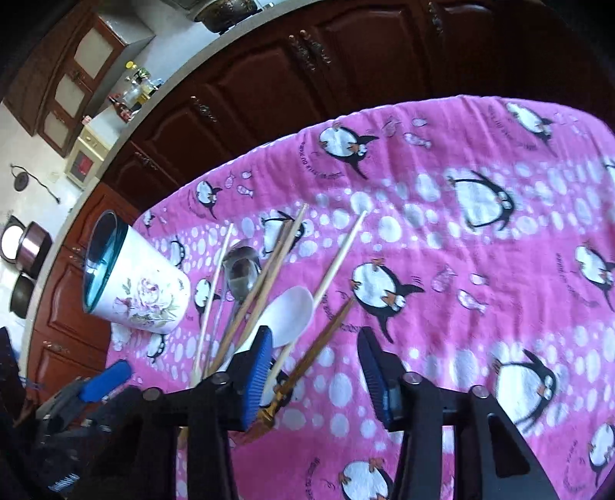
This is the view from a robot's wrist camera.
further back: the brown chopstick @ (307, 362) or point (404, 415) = brown chopstick @ (307, 362)
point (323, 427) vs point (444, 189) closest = point (323, 427)
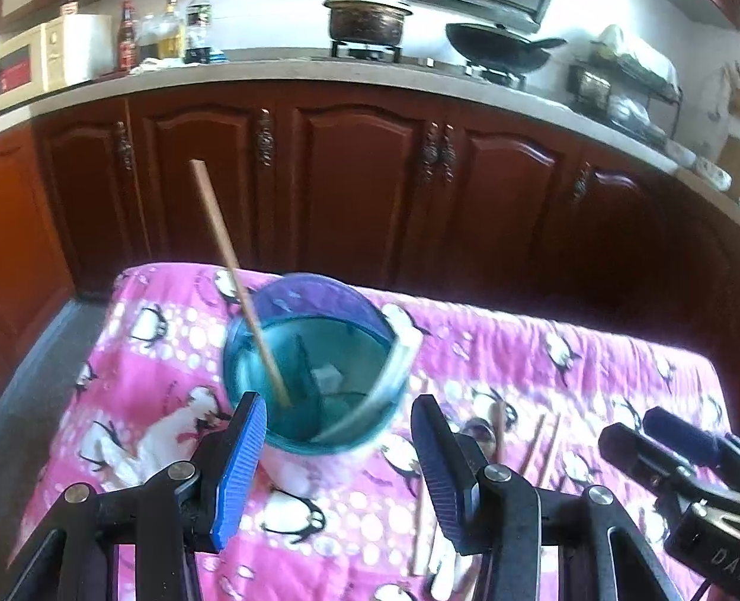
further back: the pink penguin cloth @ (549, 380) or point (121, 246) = point (121, 246)
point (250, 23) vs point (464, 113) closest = point (464, 113)
